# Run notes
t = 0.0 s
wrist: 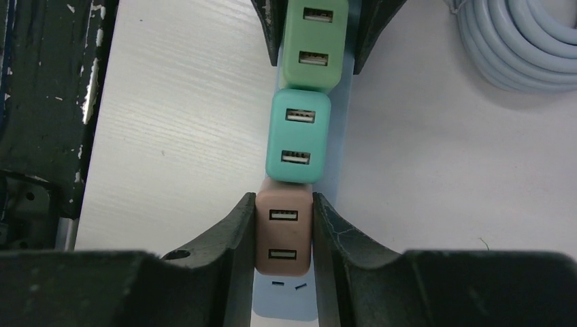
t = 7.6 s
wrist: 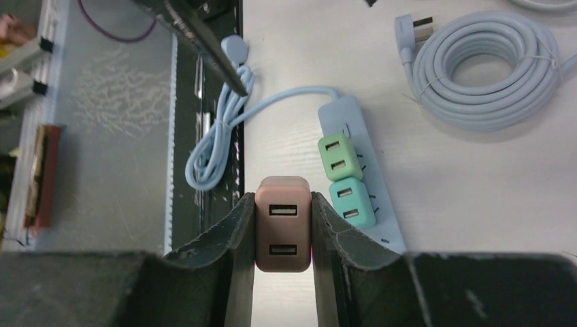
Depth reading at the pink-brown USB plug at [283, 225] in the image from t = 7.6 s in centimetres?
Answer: 12.8 cm
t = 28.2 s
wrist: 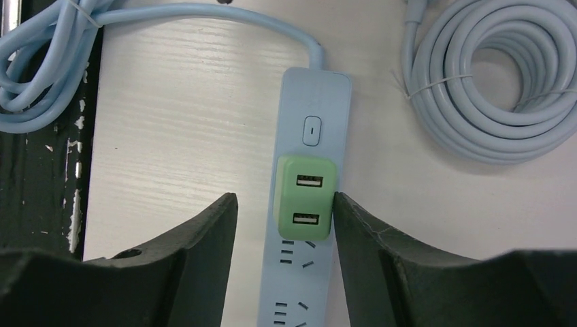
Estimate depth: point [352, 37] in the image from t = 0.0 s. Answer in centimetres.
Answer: 15.8 cm
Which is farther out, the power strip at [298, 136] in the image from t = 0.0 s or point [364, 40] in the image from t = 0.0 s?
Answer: point [364, 40] in the image from t = 0.0 s
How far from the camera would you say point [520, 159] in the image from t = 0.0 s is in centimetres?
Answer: 21.2 cm
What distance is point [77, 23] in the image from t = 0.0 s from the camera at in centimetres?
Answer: 20.0 cm
